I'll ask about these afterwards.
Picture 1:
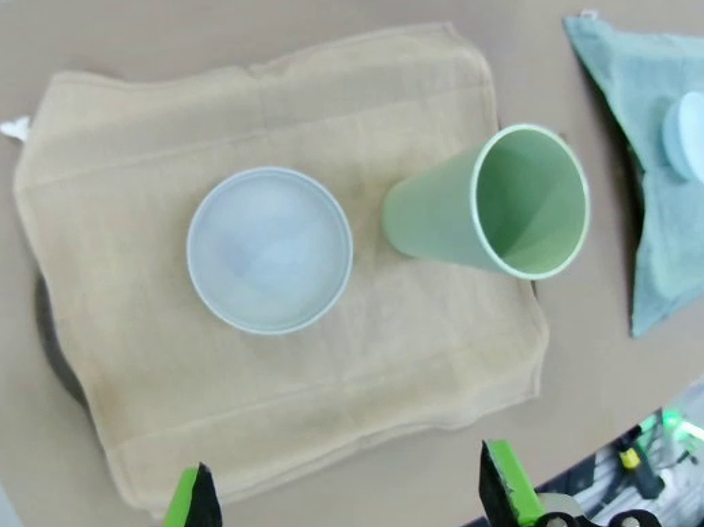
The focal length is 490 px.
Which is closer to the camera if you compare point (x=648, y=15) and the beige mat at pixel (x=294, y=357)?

The beige mat at pixel (x=294, y=357).

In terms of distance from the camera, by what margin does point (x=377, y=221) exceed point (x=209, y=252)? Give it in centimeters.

About 6.6 cm.

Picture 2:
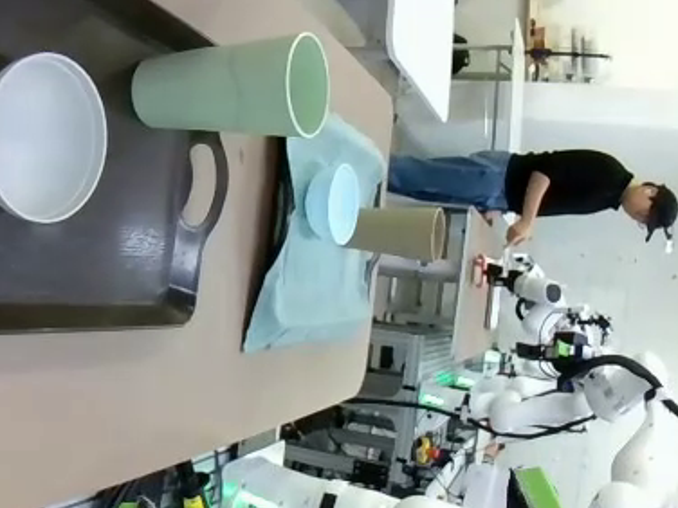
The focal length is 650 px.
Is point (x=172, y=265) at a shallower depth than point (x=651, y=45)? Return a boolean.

True

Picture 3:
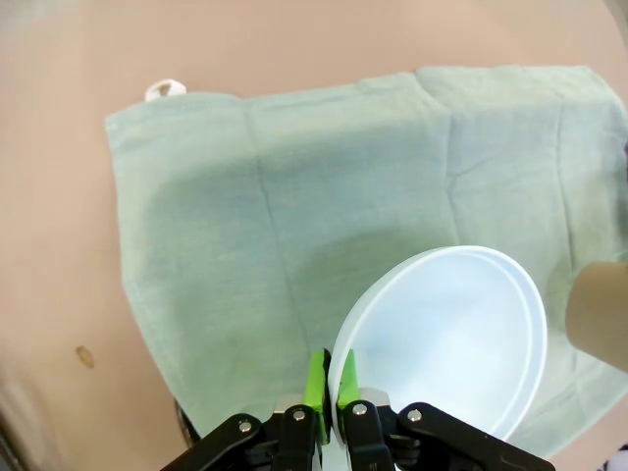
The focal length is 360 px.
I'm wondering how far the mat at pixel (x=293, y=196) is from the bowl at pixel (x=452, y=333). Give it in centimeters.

About 10.5 cm.

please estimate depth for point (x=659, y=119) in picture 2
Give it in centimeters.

About 331.1 cm.

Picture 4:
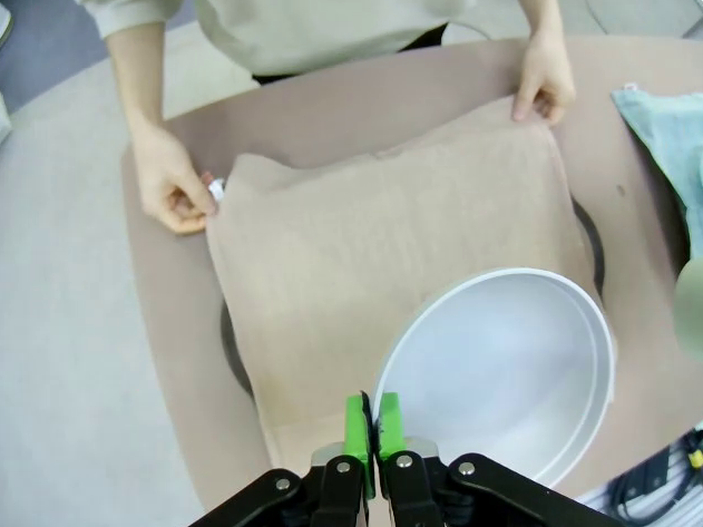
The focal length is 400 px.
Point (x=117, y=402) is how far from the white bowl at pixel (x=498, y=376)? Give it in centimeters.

About 121.2 cm.

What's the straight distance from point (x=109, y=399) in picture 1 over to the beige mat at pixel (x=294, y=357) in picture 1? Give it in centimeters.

About 15.4 cm.

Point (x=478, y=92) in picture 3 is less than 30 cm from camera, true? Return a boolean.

True

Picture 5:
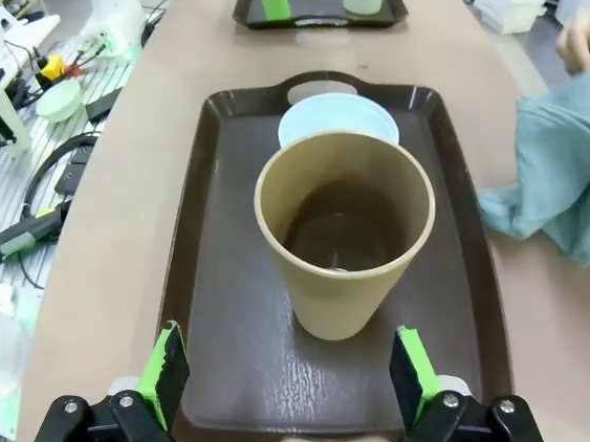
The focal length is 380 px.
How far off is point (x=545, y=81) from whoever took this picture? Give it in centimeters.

About 182.2 cm.

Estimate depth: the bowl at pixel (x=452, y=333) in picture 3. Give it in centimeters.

About 15.8 cm.

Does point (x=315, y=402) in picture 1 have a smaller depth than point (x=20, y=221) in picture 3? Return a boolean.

False

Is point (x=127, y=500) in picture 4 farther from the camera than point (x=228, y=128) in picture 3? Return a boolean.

True

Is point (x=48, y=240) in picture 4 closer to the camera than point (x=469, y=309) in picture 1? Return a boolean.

False

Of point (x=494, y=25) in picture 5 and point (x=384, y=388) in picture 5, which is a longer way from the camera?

Point (x=494, y=25) in picture 5.

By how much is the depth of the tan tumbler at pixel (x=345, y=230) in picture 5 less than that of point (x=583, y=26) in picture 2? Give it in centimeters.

308.2 cm.

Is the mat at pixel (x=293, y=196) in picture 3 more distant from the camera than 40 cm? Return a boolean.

False

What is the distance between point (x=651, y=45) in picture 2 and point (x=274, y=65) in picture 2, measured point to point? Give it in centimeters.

About 346.9 cm.

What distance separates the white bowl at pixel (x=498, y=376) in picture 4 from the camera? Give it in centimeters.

About 16.7 cm.

